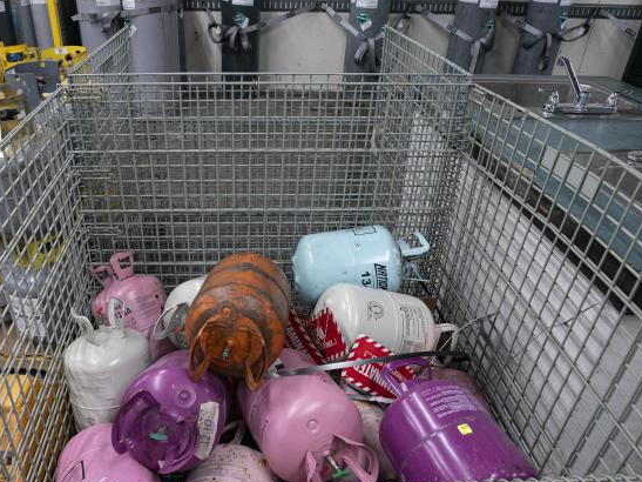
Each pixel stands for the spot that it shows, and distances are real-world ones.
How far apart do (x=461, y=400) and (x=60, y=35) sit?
316 centimetres

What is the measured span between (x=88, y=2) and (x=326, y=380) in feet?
10.9

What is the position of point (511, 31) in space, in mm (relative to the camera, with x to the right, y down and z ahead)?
(1522, -1733, 4660)

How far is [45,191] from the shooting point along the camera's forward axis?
1.18 metres

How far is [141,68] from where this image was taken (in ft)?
11.9

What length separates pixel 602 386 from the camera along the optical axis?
4.14 ft

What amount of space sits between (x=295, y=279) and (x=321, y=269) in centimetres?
11

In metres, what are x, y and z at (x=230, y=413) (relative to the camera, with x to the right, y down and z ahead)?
(-0.23, 0.44, 1.30)

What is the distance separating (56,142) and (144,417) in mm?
768

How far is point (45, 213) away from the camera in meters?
1.17

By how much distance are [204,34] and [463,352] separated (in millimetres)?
3923

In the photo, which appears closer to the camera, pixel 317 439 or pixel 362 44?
pixel 317 439

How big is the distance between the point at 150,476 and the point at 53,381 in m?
0.39

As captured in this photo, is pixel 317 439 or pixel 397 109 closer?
pixel 317 439

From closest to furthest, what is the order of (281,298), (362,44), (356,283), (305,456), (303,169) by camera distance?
(305,456) < (281,298) < (356,283) < (303,169) < (362,44)

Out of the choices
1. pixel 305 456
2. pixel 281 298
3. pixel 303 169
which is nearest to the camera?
pixel 305 456

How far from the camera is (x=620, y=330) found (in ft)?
3.79

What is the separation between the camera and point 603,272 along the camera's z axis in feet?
3.80

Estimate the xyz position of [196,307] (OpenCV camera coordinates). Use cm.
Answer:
(-29, 15, 115)

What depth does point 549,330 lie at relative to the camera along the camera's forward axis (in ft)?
4.07

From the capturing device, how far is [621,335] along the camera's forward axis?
1.17 m

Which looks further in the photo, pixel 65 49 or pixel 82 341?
pixel 65 49

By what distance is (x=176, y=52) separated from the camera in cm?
394
